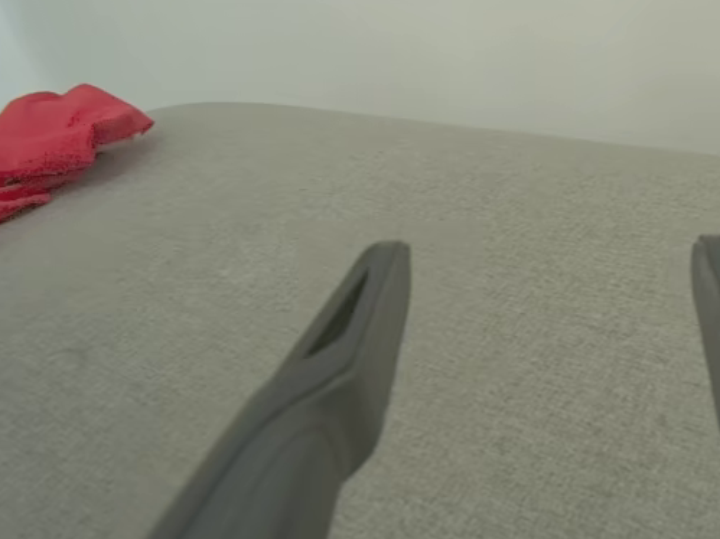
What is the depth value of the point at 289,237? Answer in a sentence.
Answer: From the viewpoint of this photo, the point at 289,237 is 13.9 in away.
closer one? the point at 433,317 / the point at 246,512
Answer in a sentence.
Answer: Between the point at 433,317 and the point at 246,512, the one more in the foreground is the point at 246,512.
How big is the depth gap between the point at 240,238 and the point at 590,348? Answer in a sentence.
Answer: Along the optical axis, the point at 240,238 is offset behind the point at 590,348 by 5.2 in.
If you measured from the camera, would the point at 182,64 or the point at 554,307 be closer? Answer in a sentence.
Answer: Of the point at 182,64 and the point at 554,307, the camera is closer to the point at 554,307.
